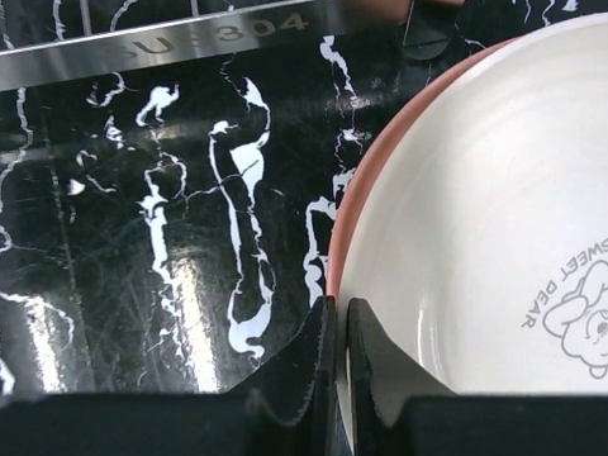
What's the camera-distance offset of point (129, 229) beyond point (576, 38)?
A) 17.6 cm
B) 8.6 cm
B)

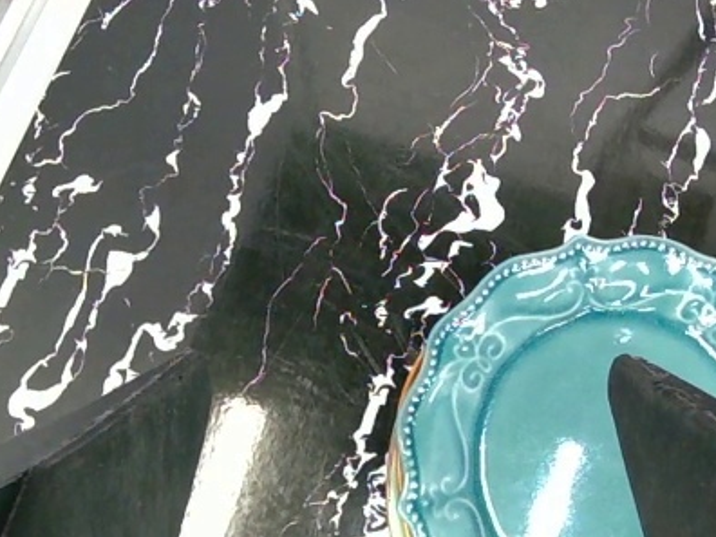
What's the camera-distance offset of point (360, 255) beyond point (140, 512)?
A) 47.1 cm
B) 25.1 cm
B)

